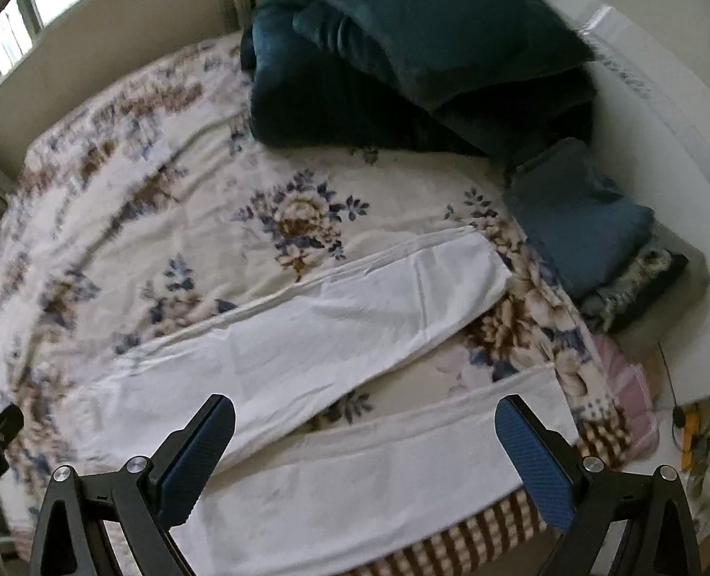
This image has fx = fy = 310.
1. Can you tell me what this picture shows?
A robot gripper is held open over a bed with a floral sheet, where a pair of white trousers is laid out near some dark bedding and a stack of folded clothes.
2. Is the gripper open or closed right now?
The gripper is open, with its two fingers spread wide apart.
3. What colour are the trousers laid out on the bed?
The trousers are white.
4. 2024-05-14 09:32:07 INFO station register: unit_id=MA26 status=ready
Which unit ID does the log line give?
MA26
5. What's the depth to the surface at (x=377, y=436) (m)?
0.242
